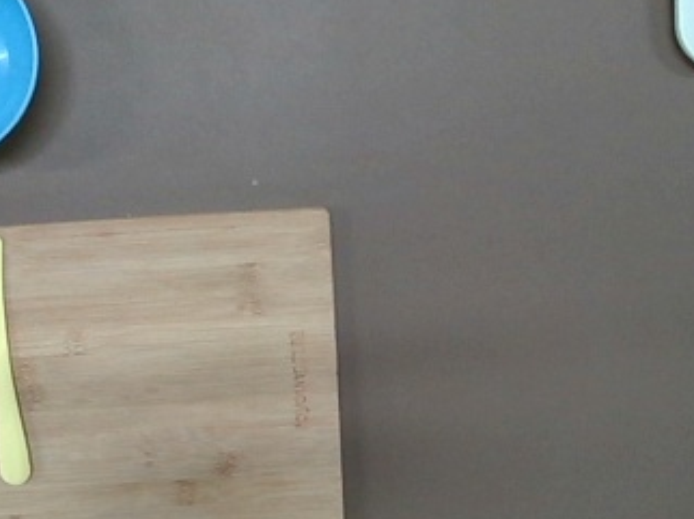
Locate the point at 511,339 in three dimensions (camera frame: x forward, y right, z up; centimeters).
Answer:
(60.8, 11.4, -5.6)

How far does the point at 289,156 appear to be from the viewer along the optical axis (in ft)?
1.876

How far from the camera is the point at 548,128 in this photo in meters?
0.595

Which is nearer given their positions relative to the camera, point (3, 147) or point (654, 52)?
point (3, 147)

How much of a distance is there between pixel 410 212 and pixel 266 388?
0.516ft

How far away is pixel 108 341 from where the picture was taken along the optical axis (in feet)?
1.819

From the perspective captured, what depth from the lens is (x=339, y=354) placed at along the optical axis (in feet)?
1.940

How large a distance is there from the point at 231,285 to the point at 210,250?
1.09 inches

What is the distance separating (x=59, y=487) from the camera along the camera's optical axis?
22.13 inches

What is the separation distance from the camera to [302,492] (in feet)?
1.924

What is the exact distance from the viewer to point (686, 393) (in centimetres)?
63.0

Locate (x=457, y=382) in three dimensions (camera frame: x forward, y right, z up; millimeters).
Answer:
(606, 76, -87)

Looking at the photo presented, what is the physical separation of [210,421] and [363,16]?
0.295 meters

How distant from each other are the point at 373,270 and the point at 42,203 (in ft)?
0.766

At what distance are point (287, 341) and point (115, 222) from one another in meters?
0.142

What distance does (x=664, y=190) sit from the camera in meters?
0.611

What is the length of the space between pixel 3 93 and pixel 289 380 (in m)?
0.272

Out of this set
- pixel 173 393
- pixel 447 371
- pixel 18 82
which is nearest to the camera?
pixel 18 82

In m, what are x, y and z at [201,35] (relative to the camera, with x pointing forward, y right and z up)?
(0.554, -0.098, 0.151)

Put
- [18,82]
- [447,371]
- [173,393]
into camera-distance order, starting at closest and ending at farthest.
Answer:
1. [18,82]
2. [173,393]
3. [447,371]

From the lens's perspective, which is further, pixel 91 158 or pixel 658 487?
pixel 658 487

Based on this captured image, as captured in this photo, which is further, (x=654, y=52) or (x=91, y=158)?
(x=654, y=52)

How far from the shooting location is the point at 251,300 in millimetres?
565
